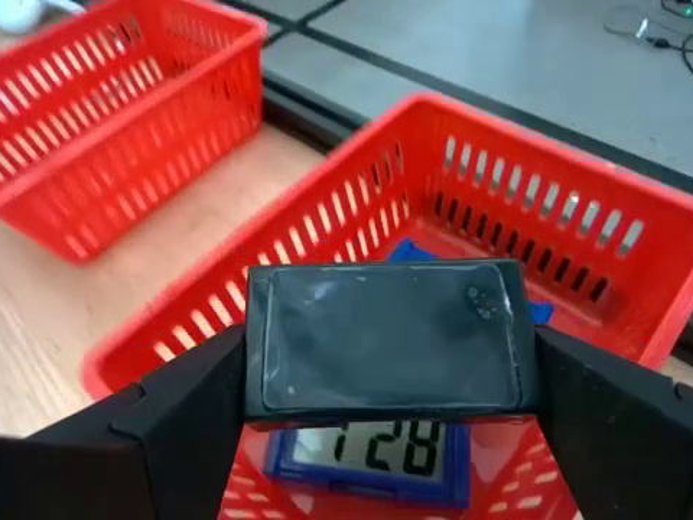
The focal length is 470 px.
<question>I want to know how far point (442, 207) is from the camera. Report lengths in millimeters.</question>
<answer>199 millimeters</answer>
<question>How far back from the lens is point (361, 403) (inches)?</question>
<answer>3.5 inches</answer>
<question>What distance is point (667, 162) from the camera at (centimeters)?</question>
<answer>138.0 centimeters</answer>
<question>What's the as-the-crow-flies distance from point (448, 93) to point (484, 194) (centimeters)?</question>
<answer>162.4 centimeters</answer>
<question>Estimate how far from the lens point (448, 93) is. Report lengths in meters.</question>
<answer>1.669 meters</answer>
